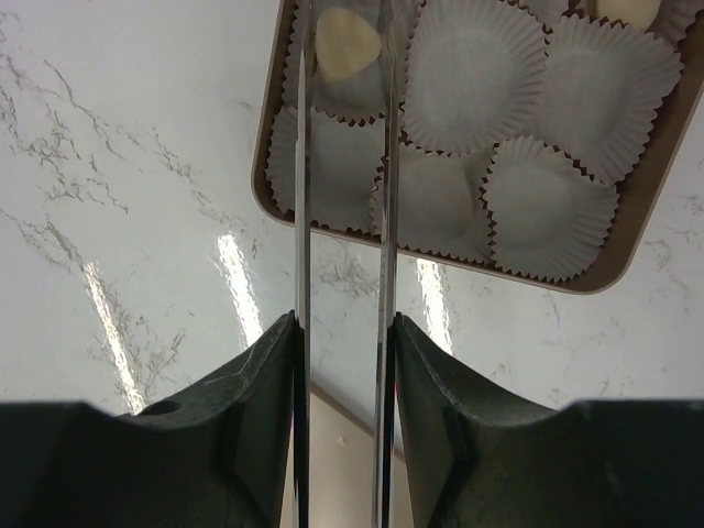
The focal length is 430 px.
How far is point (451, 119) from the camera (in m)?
0.222
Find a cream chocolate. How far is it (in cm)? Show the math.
Pixel: (347, 44)
Edge pixels: (316, 47), (379, 39)
Size in the image = sqrt((379 - 316)^2 + (47 - 39)^2) = 64 px
True size ≈ 3.1 cm
Distance from the camera = focal length * true size / size in the image = 430 * 3.1 / 64 = 20.8 cm
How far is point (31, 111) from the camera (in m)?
0.260
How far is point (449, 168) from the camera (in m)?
0.242
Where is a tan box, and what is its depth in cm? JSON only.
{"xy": [616, 270], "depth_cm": 20.3}
